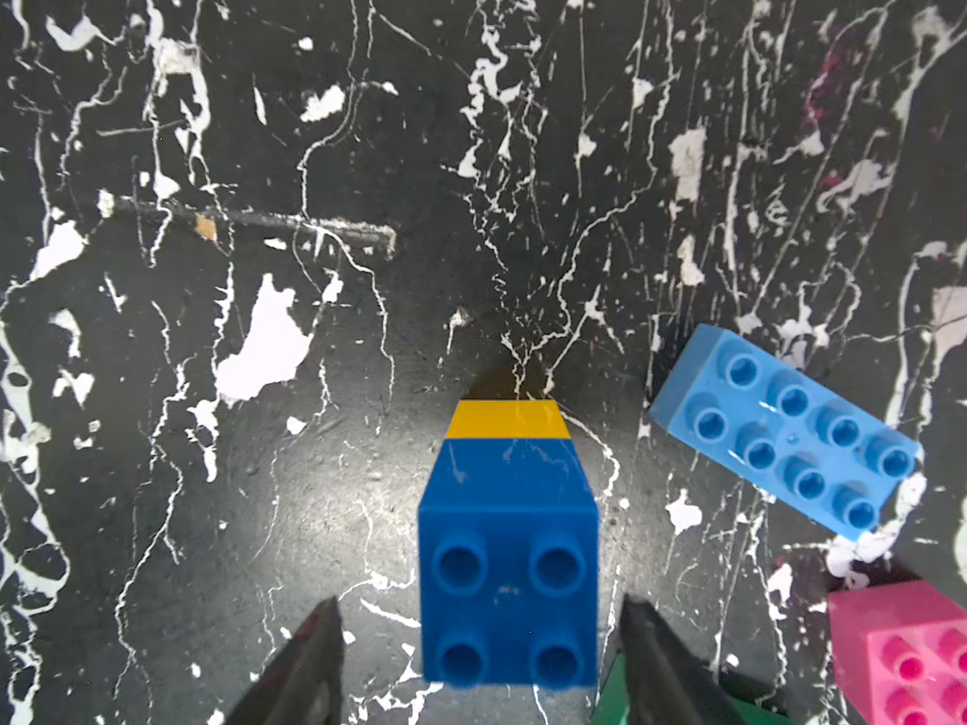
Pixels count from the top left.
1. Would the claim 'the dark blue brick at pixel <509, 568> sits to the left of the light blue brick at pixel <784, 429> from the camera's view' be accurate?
yes
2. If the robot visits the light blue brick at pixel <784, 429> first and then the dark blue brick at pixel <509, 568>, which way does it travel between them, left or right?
left
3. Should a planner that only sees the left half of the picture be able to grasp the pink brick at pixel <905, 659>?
no
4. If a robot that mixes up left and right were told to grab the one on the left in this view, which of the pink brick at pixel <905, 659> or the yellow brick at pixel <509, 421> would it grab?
the pink brick
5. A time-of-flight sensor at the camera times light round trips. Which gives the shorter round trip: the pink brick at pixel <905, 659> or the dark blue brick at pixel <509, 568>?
the dark blue brick
